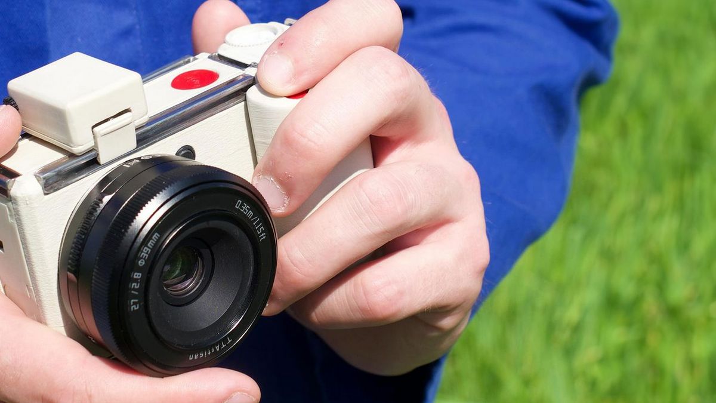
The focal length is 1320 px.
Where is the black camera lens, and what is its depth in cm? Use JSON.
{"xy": [168, 263], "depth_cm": 37.2}
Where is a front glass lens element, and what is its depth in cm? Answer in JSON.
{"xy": [182, 271], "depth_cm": 38.0}
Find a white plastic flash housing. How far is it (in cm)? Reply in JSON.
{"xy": [82, 104], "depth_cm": 34.6}
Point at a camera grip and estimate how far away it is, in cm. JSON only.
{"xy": [266, 131], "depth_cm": 38.3}
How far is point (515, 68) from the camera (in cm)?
49.7
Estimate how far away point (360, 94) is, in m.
0.368
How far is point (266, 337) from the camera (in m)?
0.467
